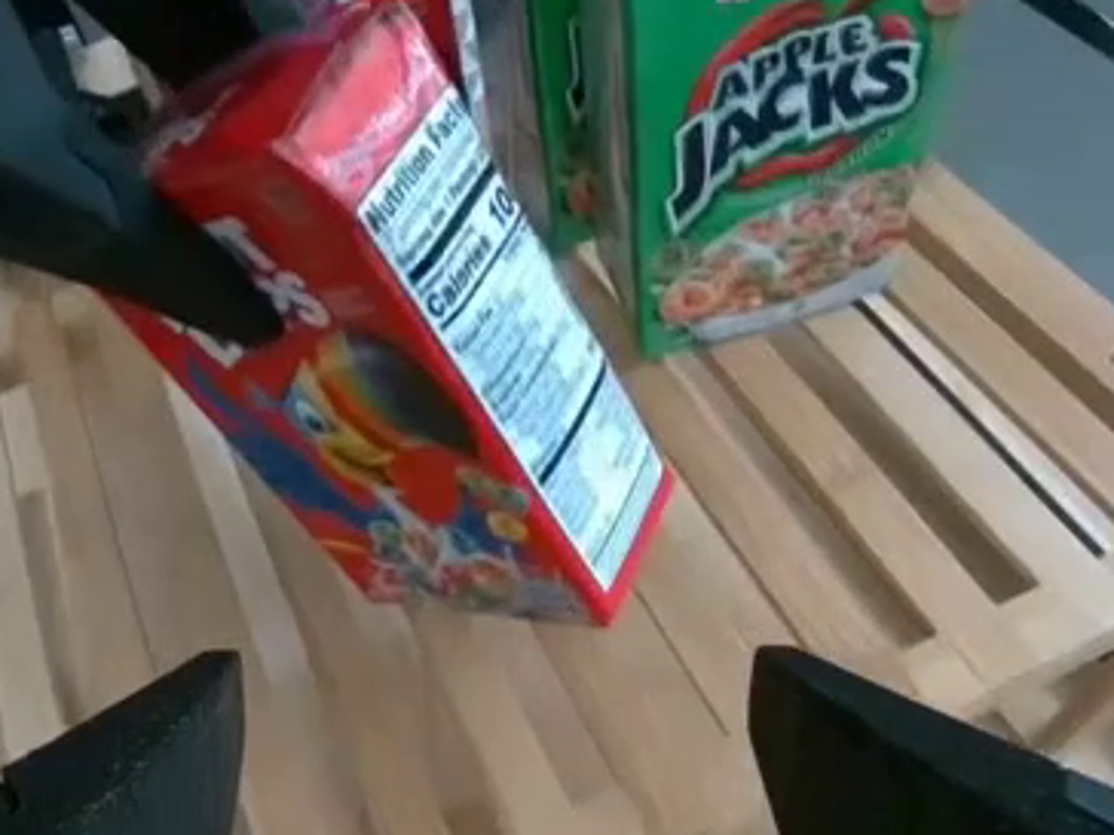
Query: The green box @ <766, 68> and the red box @ <433, 420>: which of them is farther from the lens?
Result: the green box
Query: how far the red box @ <433, 420> from the green box @ <766, 68>
(in cm) Round it.
Result: 11cm
